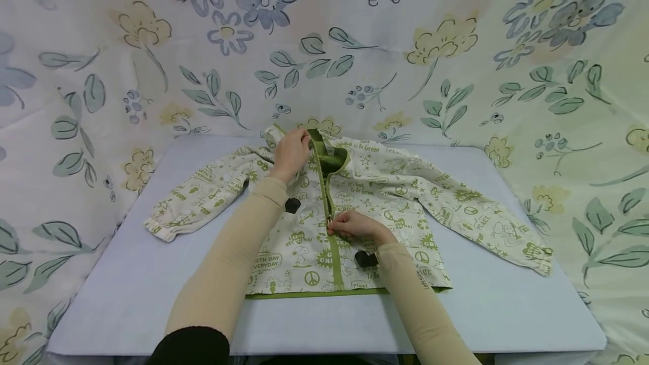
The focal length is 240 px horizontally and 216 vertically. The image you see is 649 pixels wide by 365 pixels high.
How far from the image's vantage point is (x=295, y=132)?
19.50 inches

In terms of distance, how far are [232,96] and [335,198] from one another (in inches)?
16.00

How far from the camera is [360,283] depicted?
1.589 feet

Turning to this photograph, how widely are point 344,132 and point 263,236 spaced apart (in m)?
0.489

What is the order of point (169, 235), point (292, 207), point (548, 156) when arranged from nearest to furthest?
1. point (292, 207)
2. point (169, 235)
3. point (548, 156)

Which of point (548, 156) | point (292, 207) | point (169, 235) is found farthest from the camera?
point (548, 156)

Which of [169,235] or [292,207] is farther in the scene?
[169,235]

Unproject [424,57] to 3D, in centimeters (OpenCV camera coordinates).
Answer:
(21.8, -30.5, 52.2)

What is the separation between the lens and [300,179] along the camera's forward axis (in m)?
0.582

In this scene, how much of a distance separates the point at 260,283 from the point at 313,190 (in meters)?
0.241

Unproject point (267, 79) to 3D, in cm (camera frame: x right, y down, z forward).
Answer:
(-14.2, -28.0, 57.8)

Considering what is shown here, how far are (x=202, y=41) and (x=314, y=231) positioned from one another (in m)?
0.507

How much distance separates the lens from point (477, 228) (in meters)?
0.594

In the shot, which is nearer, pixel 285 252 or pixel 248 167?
pixel 285 252

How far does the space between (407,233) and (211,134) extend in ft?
2.172

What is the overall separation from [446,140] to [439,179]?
216mm

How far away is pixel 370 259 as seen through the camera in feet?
1.617

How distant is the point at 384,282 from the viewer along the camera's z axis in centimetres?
44.4

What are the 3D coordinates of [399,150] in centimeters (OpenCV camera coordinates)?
(19.5, -9.4, 62.2)

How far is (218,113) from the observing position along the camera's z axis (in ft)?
2.218

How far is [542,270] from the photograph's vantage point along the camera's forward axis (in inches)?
20.23

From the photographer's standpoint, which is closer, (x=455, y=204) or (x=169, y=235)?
(x=169, y=235)

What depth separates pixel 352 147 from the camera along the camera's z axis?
2.058 ft
